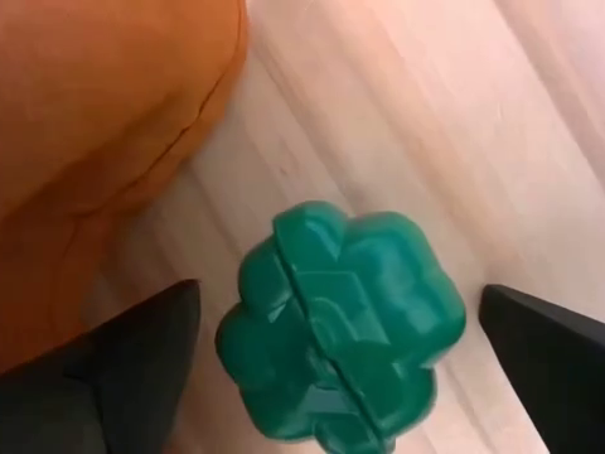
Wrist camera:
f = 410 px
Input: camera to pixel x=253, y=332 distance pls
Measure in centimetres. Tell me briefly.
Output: Approximately 7.7 cm.
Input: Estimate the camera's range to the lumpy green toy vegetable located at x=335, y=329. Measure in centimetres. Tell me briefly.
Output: 7.1 cm, roughly.
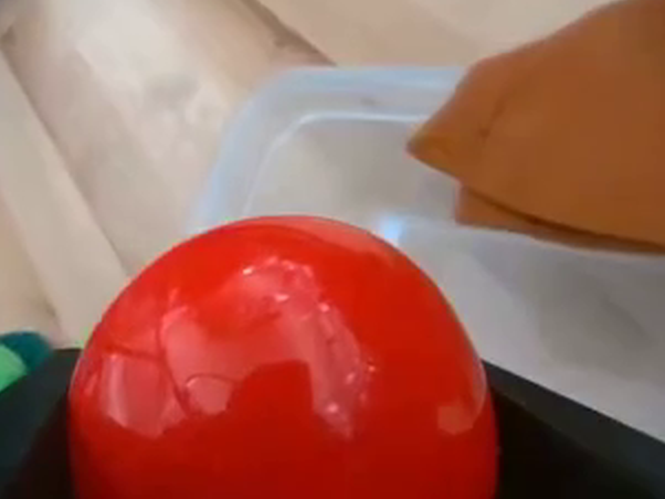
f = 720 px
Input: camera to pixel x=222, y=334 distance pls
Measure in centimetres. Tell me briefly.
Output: Approximately 7.8 cm.
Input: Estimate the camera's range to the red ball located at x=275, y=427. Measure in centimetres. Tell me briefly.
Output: 7.6 cm, roughly.
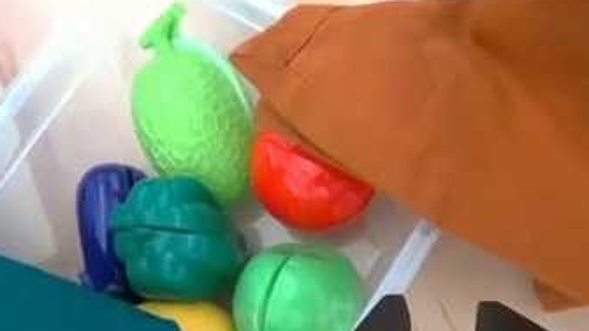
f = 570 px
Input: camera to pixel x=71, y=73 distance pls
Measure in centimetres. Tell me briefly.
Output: Approximately 25.7 cm.
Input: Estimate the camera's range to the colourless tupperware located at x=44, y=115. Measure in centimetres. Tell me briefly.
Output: 25.5 cm, roughly.
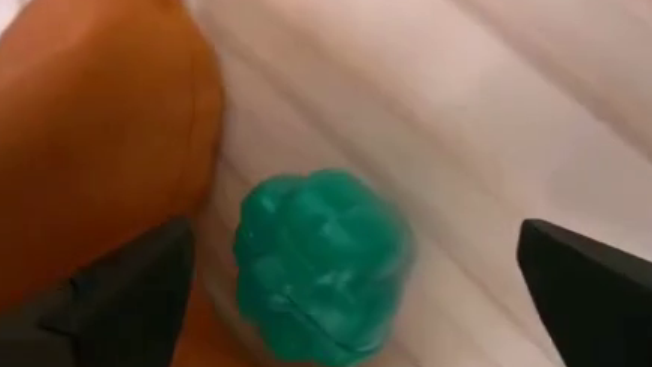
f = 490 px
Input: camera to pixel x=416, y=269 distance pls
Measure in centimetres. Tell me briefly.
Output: Approximately 15.6 cm.
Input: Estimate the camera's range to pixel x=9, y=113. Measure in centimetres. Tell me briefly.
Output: 10.4 cm, roughly.
